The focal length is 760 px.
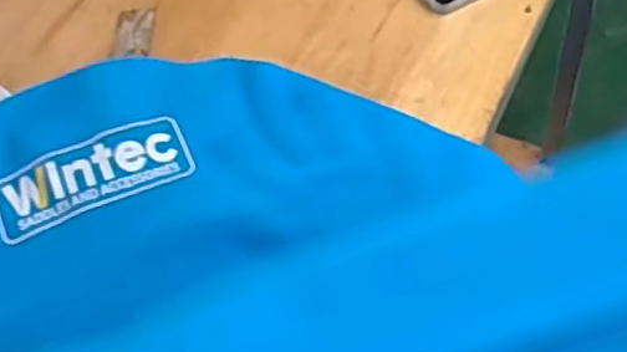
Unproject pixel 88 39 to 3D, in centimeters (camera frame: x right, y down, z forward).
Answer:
(-18.7, -11.5, 65.2)

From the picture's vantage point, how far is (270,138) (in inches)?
19.69

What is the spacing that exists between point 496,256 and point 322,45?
0.265 metres

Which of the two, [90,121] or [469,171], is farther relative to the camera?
[90,121]

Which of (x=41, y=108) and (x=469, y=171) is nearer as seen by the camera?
(x=469, y=171)

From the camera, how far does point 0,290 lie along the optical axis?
462 mm

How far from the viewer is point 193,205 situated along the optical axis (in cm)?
48.5

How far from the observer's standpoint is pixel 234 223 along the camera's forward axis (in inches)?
18.71

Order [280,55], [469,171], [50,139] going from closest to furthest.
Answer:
[469,171] → [50,139] → [280,55]

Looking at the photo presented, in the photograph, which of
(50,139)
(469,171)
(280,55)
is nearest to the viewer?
(469,171)

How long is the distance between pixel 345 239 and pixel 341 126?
0.080m

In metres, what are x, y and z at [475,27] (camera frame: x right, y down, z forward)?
(0.131, -0.119, 0.605)

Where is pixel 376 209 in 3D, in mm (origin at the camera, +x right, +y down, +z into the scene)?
(40, 21, 469)

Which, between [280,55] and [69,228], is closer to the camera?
[69,228]

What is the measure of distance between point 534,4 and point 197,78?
0.282 m

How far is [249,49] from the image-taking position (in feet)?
2.050

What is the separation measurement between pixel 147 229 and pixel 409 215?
16.3 centimetres

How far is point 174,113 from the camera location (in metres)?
0.514

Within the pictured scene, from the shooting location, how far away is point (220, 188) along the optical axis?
48.8cm

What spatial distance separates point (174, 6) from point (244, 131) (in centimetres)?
21.2

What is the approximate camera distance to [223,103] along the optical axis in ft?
1.690

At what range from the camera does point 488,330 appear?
40.9 centimetres

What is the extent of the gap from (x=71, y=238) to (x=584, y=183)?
0.308 metres
